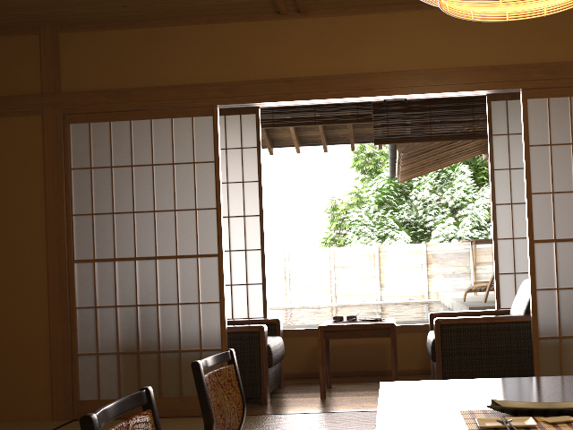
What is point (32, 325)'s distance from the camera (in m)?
5.13

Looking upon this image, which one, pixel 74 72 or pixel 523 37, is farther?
pixel 74 72

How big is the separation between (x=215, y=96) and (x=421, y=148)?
4.17 meters

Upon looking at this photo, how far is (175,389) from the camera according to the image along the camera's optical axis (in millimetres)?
7886

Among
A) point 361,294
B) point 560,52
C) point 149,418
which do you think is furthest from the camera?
point 361,294

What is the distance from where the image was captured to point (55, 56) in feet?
17.1

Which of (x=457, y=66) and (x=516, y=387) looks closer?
(x=516, y=387)

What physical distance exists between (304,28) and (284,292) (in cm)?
809

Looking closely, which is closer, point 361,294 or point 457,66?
point 457,66

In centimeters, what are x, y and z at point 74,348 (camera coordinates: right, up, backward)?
(-134, -85, -510)

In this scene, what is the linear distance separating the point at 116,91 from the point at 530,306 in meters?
2.91

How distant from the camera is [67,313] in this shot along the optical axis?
5.09m

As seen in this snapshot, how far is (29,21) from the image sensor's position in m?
5.15

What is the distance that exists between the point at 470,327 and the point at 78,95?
115 inches

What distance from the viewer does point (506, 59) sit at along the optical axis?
4847 mm

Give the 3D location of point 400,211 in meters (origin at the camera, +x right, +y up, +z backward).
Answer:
(2.45, 0.07, -16.93)

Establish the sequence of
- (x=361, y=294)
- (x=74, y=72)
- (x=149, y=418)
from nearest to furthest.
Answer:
(x=149, y=418) → (x=74, y=72) → (x=361, y=294)

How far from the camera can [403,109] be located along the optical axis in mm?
6656

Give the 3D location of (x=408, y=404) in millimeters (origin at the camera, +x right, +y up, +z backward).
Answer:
(455, -706, -2906)

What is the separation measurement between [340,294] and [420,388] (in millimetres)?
9357

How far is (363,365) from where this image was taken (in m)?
6.49

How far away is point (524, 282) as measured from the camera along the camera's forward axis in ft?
18.6

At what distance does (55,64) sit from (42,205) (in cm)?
90
